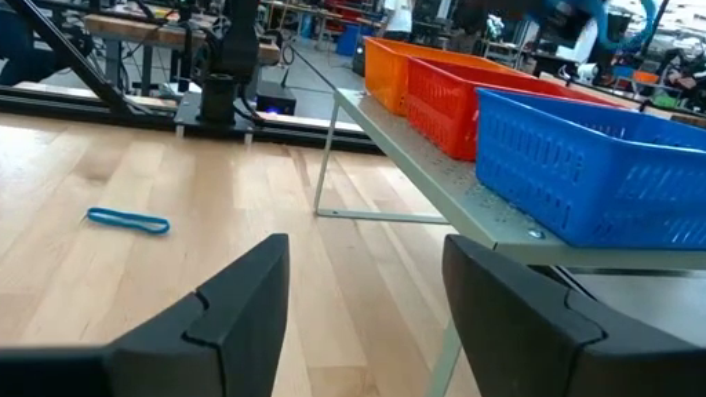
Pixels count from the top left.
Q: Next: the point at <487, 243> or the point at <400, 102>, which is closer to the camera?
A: point at <487, 243>
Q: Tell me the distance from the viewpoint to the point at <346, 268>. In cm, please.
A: 45.8
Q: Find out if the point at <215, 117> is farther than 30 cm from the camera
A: Yes.
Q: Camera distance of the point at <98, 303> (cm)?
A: 33.8
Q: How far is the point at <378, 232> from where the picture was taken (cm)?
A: 53.8
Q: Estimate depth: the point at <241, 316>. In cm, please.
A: 6.8
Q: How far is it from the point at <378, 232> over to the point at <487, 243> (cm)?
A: 31.4
